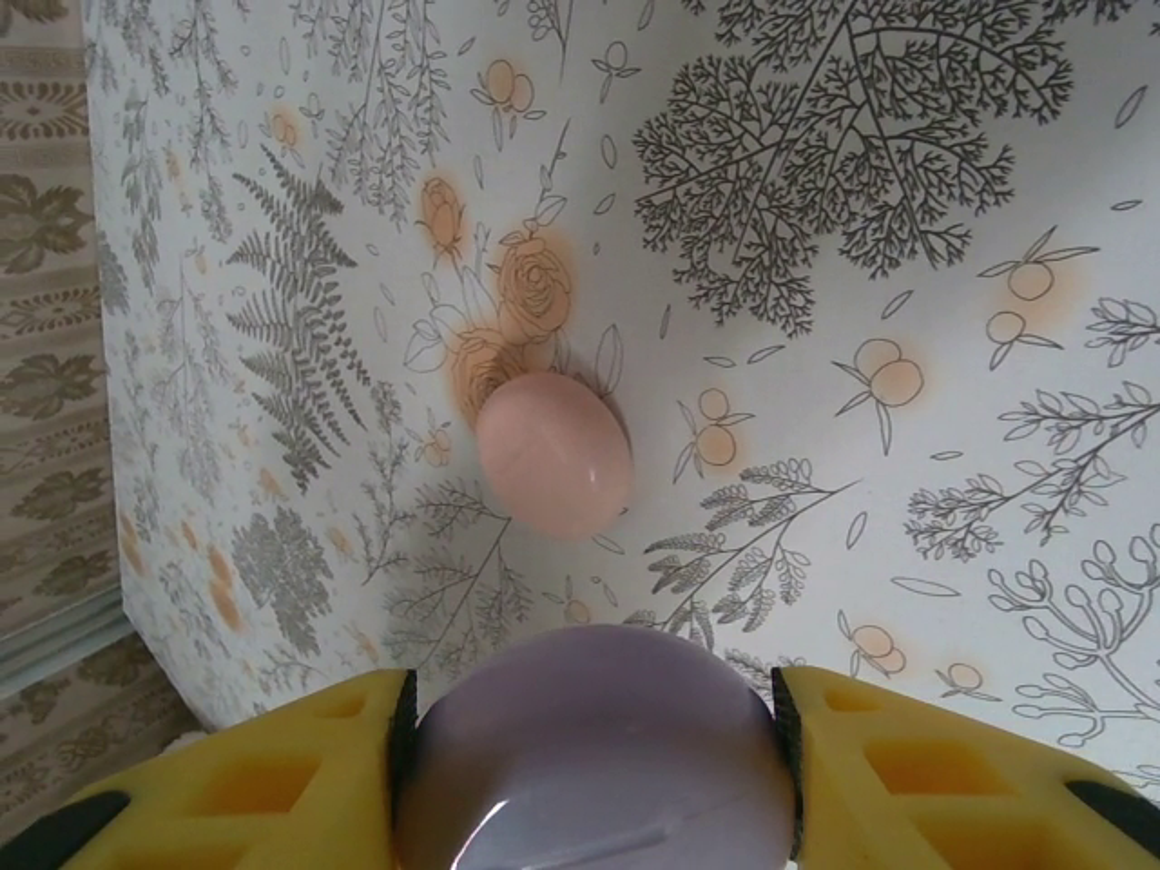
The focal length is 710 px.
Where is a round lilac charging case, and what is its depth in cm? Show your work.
Position in the image: (599, 753)
Endpoints: (419, 747), (776, 747)
Size in pixels = 776 - 419 = 357 px
True size ≈ 4.1 cm
Distance from the camera = focal length × true size / size in pixels = 710 × 4.1 / 357 = 8.2 cm
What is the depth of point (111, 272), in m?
0.40
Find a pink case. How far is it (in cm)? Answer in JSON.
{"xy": [553, 452], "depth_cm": 18.6}
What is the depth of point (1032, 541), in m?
0.14
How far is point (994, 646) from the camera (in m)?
0.15
